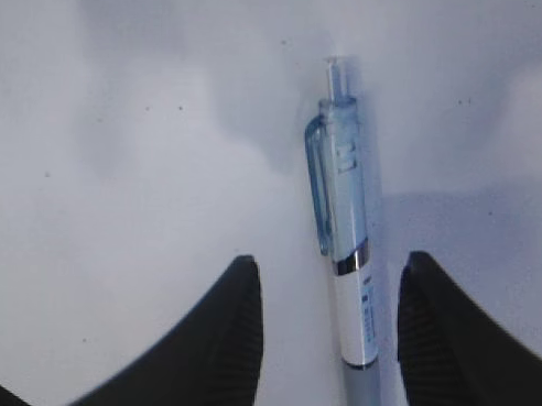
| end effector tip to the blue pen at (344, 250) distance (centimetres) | 3.8 |
